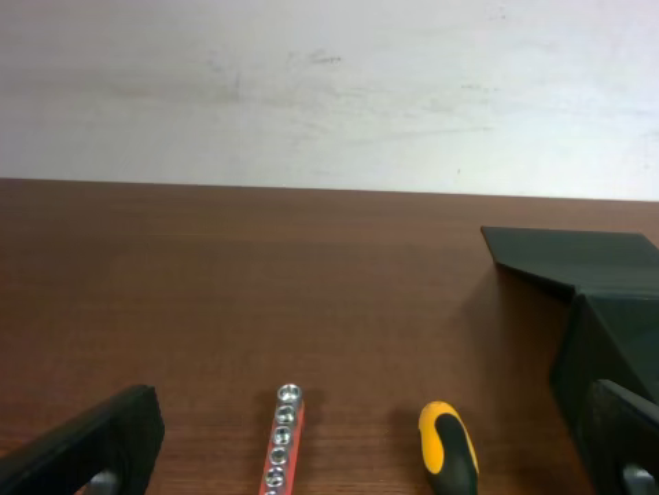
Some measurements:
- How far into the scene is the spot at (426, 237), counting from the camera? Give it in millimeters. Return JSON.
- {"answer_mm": 512}
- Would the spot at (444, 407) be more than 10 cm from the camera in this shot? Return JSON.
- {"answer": true}
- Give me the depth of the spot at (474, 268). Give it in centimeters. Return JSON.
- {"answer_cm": 45}
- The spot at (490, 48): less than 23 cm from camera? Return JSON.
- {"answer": false}
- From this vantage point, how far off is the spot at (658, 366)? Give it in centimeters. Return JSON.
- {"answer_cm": 30}
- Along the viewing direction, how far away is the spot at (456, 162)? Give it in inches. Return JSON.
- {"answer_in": 24}
